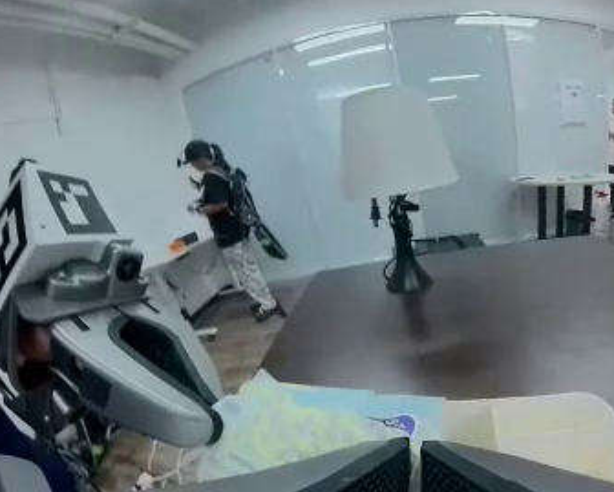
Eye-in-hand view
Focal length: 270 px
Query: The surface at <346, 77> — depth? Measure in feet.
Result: about 8.2 feet
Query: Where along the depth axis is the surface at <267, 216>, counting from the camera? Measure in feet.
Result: about 10.2 feet
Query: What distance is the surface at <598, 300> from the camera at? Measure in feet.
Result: about 0.9 feet
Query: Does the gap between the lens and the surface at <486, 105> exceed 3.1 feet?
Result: yes
